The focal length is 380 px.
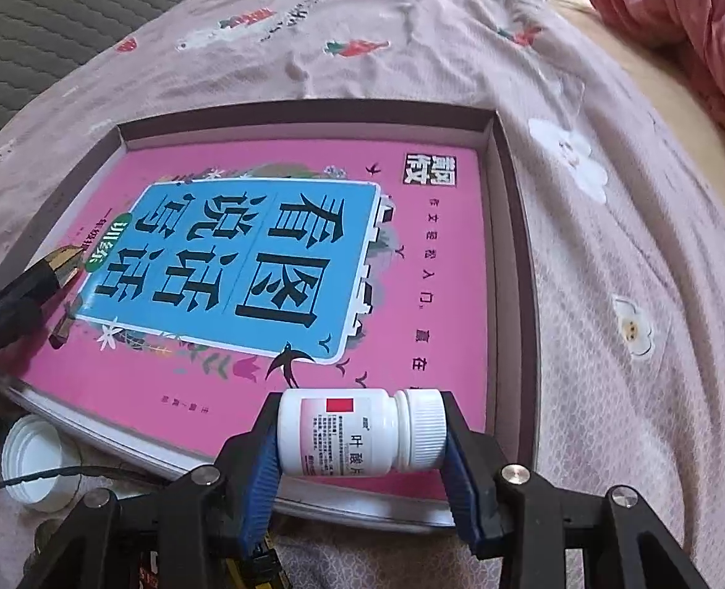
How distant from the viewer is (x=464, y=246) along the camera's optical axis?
0.179 m

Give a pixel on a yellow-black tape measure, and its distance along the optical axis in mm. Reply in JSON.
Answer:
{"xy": [267, 583], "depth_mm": 89}

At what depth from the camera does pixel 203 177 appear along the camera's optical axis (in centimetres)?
23.3

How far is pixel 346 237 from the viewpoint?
0.619ft

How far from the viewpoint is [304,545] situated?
11.4 centimetres

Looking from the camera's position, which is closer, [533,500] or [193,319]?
[533,500]

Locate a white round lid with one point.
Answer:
(34,460)

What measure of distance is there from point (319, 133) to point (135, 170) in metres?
0.149

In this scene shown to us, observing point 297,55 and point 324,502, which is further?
point 297,55

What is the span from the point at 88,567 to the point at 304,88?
351 millimetres

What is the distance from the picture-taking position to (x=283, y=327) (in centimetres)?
16.0

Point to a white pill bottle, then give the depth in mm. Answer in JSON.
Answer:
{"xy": [342, 432], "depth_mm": 95}

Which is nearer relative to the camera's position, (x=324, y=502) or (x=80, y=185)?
(x=324, y=502)

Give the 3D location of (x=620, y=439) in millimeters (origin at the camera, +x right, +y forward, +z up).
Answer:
(108, 123, -60)

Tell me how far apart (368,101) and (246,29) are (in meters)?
0.399

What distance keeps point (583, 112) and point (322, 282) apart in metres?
0.300

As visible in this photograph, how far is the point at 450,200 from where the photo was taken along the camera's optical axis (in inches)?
7.86

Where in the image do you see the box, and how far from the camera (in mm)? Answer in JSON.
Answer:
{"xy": [305, 114], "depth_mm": 235}

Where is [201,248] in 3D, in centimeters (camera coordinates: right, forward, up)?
(-8.7, 19.1, 2.5)

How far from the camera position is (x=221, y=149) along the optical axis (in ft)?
0.820

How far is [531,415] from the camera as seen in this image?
0.104 metres
